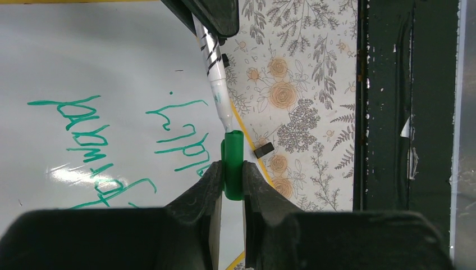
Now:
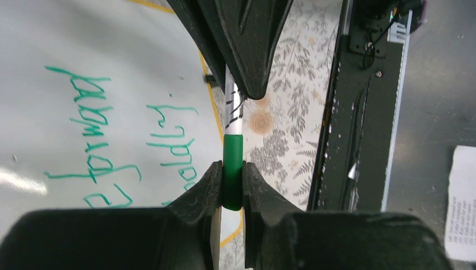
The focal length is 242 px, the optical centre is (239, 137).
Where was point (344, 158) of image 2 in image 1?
[393, 114]
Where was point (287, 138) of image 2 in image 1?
[317, 106]
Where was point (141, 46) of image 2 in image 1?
[126, 50]
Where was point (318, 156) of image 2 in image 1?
[359, 119]
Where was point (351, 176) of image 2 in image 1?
[405, 134]
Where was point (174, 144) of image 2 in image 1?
[186, 145]
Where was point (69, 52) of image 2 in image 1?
[49, 80]
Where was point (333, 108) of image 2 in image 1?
[368, 56]
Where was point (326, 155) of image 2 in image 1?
[368, 116]
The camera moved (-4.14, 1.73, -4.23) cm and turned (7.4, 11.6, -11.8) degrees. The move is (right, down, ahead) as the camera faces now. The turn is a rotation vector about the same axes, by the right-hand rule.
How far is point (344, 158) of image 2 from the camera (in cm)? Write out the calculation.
Same point in image 1: (393, 114)
Lens distortion: small
Corrected for the turn = (393, 114) rotated by (-7.4, -11.6, 11.8) degrees = (330, 170)
Disparity in x = 330 - 344 = -14 px
Pixels from centre = 330 - 239 = 91 px
Depth = (focal length * move right - pixels from centre * move ahead) / disparity = (242 * (-4.14) - 91 * (-4.23)) / (-14) = (-1001.88 - (-384.93)) / (-14) = -616.95 / (-14) = 44.1 cm
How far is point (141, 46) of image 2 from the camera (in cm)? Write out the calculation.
Same point in image 1: (126, 50)
Lens distortion: small
Corrected for the turn = (126, 50) rotated by (-7.4, -11.6, 11.8) degrees = (86, 48)
Disparity in x = 86 - 141 = -55 px
Pixels from centre = 86 - 239 = -153 px
Depth = (focal length * move right - pixels from centre * move ahead) / disparity = (242 * (-4.14) - (-153) * (-4.23)) / (-55) = (-1001.88 - 647.19) / (-55) = -1649.07 / (-55) = 30.0 cm
